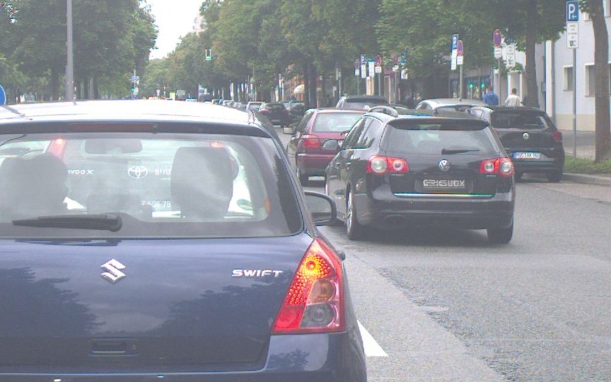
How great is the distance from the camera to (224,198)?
7.19 m

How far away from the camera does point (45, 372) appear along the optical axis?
678 centimetres

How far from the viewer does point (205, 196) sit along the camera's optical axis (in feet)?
23.0

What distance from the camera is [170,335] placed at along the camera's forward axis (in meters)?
6.71

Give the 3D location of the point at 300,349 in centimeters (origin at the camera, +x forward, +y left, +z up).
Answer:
(682, 2, -50)

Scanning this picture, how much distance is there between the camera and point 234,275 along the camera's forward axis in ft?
22.4

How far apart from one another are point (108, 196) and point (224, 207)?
487mm

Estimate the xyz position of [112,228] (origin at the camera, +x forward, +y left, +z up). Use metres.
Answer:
(7.14, 0.64, -0.12)

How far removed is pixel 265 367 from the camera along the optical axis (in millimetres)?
6826

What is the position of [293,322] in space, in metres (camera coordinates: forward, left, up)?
(6.83, 0.04, -0.41)

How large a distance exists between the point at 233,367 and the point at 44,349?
0.59 m

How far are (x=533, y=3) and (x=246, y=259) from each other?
1647 inches

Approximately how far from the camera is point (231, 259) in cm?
678

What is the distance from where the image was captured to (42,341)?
6.69m

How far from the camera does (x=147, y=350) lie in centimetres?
672
